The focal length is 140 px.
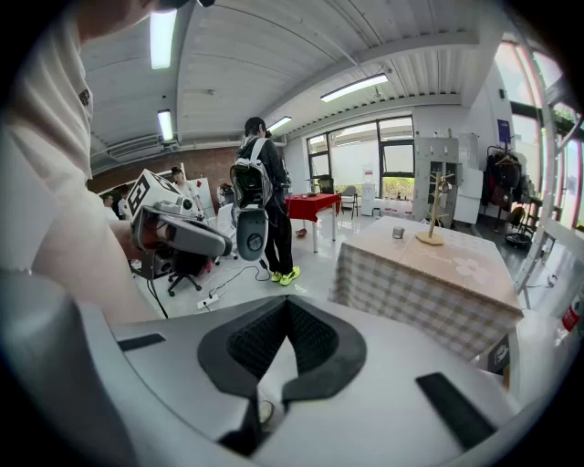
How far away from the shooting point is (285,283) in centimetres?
144.9

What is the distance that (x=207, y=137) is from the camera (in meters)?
3.52

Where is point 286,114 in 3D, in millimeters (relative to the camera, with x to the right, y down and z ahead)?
(-135, -3211, 3187)

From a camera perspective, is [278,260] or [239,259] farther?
[239,259]

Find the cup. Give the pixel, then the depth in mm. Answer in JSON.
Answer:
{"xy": [398, 233], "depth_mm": 618}

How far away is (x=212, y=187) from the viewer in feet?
13.06

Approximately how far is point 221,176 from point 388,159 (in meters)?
4.98

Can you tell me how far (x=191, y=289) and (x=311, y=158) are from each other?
5241mm

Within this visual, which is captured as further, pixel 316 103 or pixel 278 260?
pixel 316 103

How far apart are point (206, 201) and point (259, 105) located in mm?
3017

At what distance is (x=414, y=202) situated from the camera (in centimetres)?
236.9

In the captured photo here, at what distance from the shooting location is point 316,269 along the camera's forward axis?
5.507ft

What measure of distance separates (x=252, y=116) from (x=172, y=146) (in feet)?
7.90

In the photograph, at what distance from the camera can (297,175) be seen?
5312mm

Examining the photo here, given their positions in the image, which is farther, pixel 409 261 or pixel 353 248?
pixel 353 248

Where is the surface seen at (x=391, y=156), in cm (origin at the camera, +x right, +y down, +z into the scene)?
(264.3, -192.2, 289.2)

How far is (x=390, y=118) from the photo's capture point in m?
2.53

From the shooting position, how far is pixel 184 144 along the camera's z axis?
314.4 centimetres
